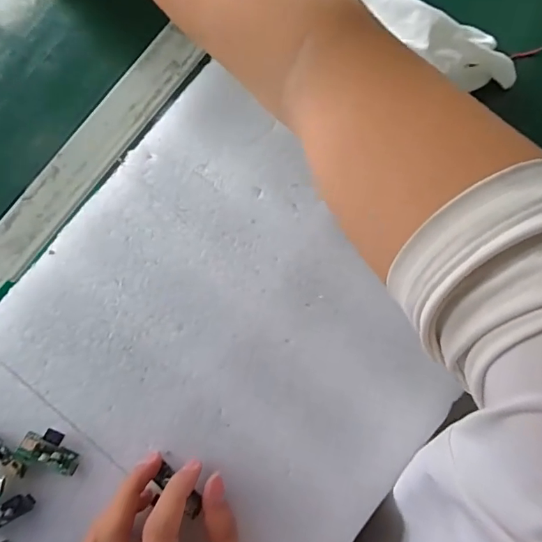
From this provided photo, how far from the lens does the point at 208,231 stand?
30.9 cm

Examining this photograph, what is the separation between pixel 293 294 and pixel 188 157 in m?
0.12

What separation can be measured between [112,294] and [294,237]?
129mm

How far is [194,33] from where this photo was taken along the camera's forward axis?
10.04 inches

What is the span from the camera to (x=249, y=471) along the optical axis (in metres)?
0.29

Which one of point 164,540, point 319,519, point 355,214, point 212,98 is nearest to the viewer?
point 355,214

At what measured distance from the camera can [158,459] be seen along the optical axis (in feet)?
0.91

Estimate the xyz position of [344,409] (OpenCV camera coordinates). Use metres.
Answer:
(0.047, 0.088, 0.292)

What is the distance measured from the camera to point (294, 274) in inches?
11.97

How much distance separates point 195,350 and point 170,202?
0.10 meters

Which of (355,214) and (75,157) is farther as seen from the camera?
(75,157)

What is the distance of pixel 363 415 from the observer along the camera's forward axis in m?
0.29

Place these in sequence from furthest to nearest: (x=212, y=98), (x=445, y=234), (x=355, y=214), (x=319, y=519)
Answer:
(x=212, y=98)
(x=319, y=519)
(x=355, y=214)
(x=445, y=234)

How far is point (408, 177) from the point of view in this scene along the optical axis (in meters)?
0.20

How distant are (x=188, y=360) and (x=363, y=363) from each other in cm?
11.4

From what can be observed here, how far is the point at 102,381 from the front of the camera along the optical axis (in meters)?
0.29

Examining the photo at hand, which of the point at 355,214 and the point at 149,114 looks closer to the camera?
the point at 355,214

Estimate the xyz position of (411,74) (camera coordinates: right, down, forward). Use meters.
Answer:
(0.059, -0.083, 0.193)

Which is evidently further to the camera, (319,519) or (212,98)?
(212,98)

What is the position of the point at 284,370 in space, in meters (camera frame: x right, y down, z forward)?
(0.009, 0.065, 0.296)

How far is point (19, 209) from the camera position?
345 millimetres

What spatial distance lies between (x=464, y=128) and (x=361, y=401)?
6.93 inches

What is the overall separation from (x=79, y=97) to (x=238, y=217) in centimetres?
19.6
